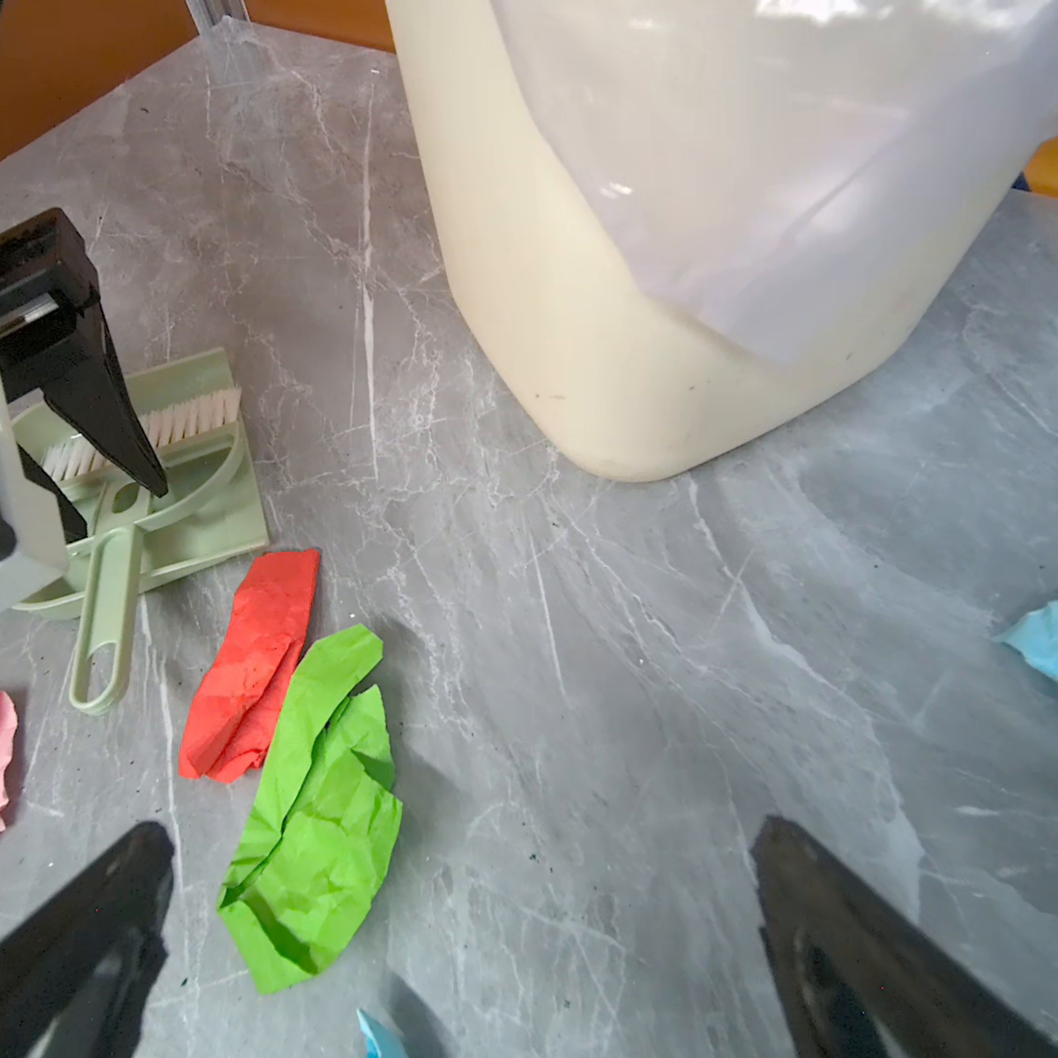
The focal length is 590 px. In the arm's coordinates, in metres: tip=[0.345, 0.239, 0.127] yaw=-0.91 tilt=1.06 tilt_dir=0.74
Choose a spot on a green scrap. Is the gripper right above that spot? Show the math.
Green scrap: pixel (318, 808)
Where the gripper would land: (507, 890)
Gap right in the image ≈ -0.060 m
Gap up in the image ≈ 0.022 m
Image right, in the arm's axes = (cos(yaw), sin(yaw)) = (cos(-0.91), sin(-0.91)) = (0.614, -0.790)
Image up, in the arm's axes = (-sin(yaw), cos(yaw)) = (0.790, 0.614)
Move = gap right × image right + gap up × image up = -0.060 × (0.614, -0.790) + 0.022 × (0.790, 0.614) = (-0.019, 0.061) m
New position = tip + move = (0.345, 0.239) + (-0.019, 0.061) = (0.326, 0.300) m
Length of the move = √((-0.019)² + 0.061²) = 0.064 m
Lined up (within 0.02 m)? 0.064 ≥ 0.02, so no
